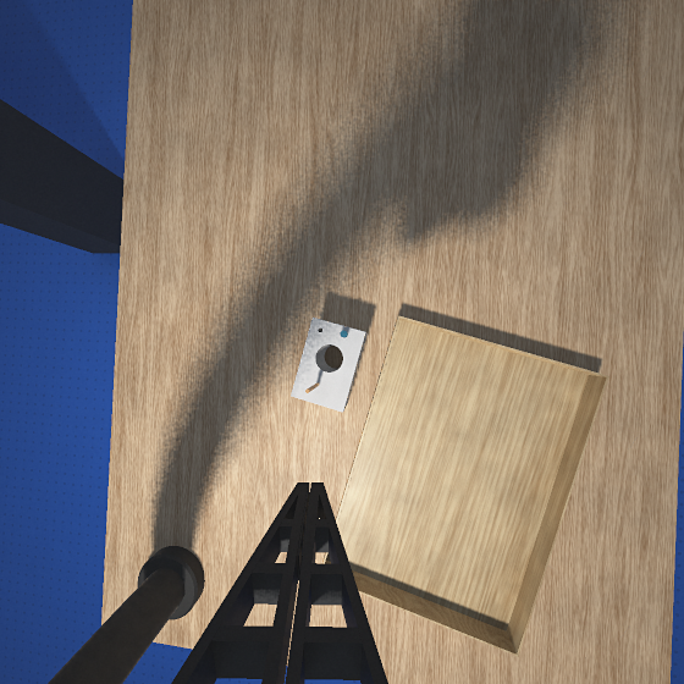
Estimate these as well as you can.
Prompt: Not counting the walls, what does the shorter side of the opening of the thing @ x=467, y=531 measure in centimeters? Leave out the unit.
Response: 24.1

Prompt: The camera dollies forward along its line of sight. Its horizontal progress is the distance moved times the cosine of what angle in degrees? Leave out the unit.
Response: 83

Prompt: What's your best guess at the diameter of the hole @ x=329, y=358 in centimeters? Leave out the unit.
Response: 3.2

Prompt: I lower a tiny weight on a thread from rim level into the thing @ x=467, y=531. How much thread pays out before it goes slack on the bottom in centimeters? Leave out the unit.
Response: 2.8

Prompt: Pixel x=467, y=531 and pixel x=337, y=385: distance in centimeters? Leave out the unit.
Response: 25.6

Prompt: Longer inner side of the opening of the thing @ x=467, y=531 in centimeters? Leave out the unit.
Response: 33.6

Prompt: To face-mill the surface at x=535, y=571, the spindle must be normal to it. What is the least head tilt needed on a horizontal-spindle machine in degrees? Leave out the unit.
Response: 0

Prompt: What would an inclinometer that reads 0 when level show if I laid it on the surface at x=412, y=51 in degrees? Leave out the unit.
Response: 0

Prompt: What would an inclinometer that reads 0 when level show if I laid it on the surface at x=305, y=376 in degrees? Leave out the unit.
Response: 0

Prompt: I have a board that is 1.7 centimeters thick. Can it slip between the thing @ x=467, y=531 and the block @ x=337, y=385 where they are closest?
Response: yes

